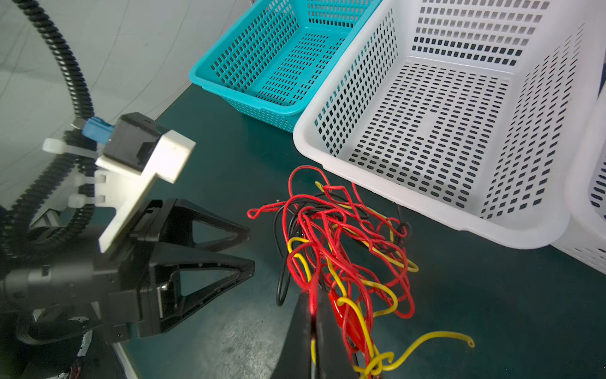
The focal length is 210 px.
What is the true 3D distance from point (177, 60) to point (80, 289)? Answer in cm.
Roughly 58 centimeters.
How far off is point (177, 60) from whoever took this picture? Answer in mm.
Roughly 552 millimeters.
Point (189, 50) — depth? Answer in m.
Roughly 0.56 meters.
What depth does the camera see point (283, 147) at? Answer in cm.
Roughly 40 centimeters.
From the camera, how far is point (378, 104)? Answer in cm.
Roughly 38 centimeters.
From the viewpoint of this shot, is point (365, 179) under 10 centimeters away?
No.
